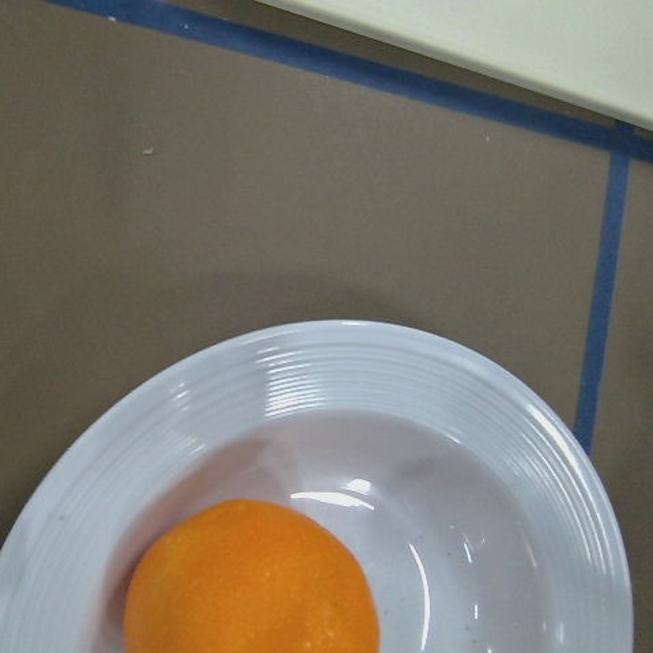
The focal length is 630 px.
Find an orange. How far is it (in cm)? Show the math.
Position in the image: (252, 585)
Endpoints: (132, 576), (365, 576)
Size in pixels = 365 − 132 = 233 px
Real size ≈ 7.0 cm
Depth = focal length × real size ÷ size in pixels = 630 × 7.0 ÷ 233 = 18.9 cm
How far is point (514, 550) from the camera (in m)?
0.225
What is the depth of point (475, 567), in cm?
23.1
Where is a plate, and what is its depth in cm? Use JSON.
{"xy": [212, 408], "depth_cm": 19.1}
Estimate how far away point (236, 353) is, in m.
0.192
